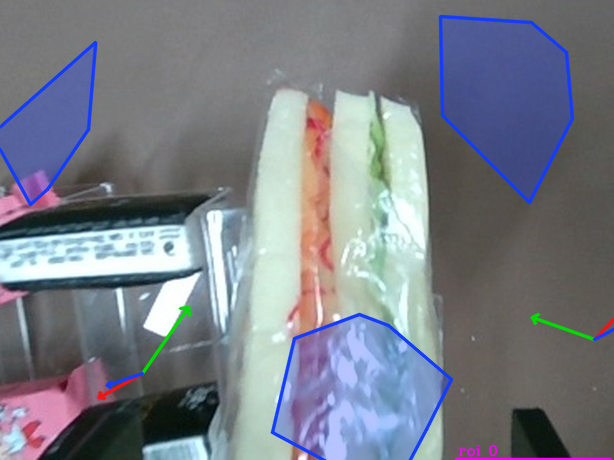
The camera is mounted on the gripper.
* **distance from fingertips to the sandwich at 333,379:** 1.1 cm
